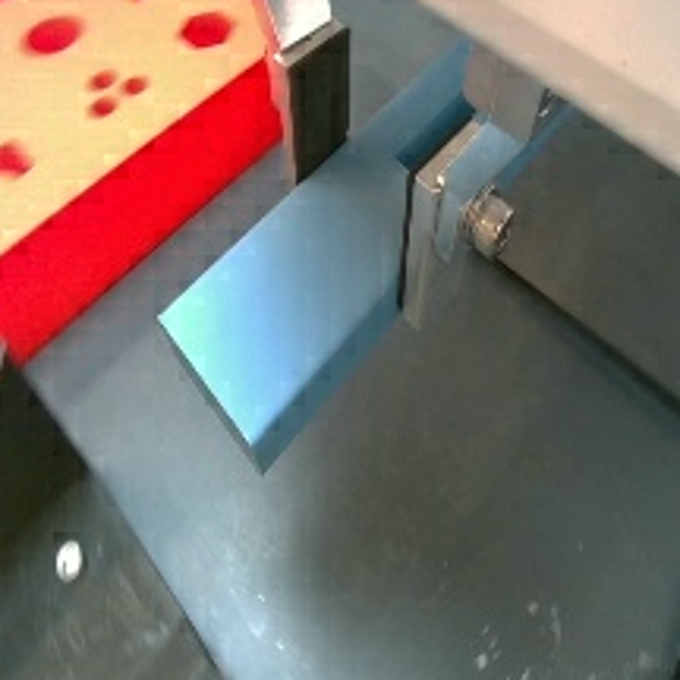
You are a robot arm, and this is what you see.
[request] Can you tell me whether the point at (105,483) or the point at (221,55) is closer to the camera?
a: the point at (221,55)
b: the point at (105,483)
[reply] b: the point at (105,483)
[request] Can you tell how far the point at (517,11) is from the camera?
a: 6.7 cm
b: 3.9 cm
c: 11.4 cm
[reply] a: 6.7 cm
[request] Based on this photo, what's the distance between the point at (498,262) and the point at (105,483)?
a: 11.4 cm
b: 22.2 cm
[reply] b: 22.2 cm
[request] Find which of the point at (171,55) and the point at (498,366) lies farther from the camera.
a: the point at (171,55)
b: the point at (498,366)
[reply] a: the point at (171,55)
[request] Depth reading at the point at (498,262)?
a: 14.5 cm
b: 28.1 cm
[reply] b: 28.1 cm
